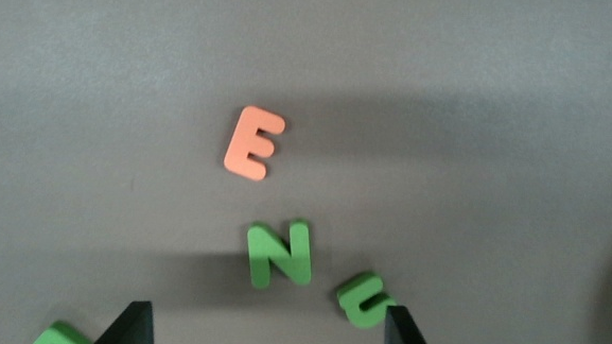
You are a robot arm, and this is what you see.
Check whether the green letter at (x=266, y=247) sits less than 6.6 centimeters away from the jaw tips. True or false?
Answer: True.
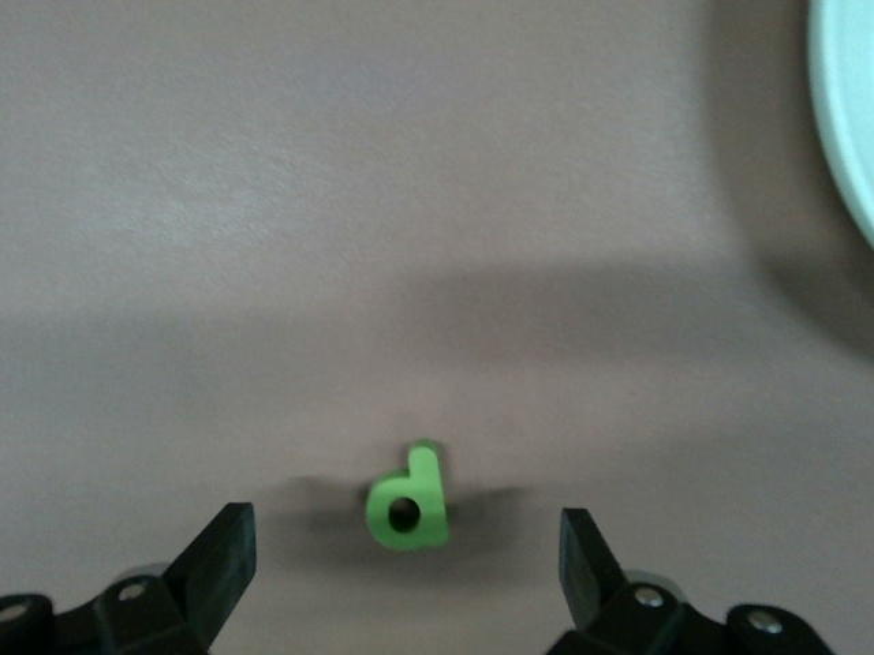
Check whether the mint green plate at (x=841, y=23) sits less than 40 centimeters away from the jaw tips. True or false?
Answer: True.
